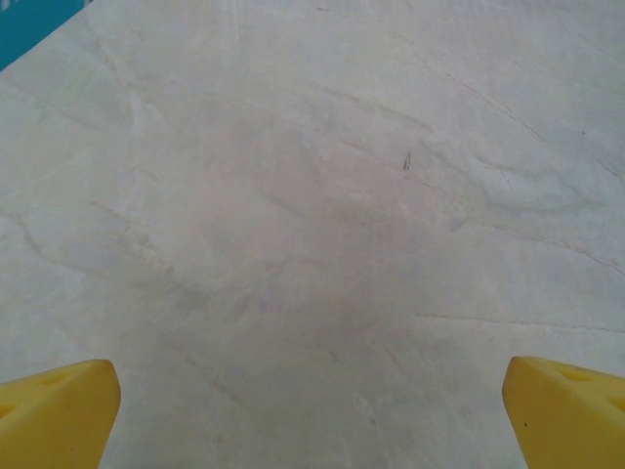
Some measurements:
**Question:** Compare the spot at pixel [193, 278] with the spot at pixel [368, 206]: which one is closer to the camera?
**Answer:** The spot at pixel [193, 278].

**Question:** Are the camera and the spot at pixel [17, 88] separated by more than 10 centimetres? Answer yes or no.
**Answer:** Yes.

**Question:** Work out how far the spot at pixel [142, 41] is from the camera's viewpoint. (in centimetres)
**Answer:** 23.0 centimetres.

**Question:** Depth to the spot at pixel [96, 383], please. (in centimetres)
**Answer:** 8.4 centimetres.

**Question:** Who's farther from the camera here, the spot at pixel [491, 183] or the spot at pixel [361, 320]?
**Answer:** The spot at pixel [491, 183].

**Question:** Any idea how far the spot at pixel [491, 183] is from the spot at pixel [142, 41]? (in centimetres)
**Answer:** 21.8 centimetres.

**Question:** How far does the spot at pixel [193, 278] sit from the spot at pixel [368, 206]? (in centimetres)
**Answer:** 8.8 centimetres.

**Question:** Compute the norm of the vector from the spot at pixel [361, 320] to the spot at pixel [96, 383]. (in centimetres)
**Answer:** 10.2 centimetres.

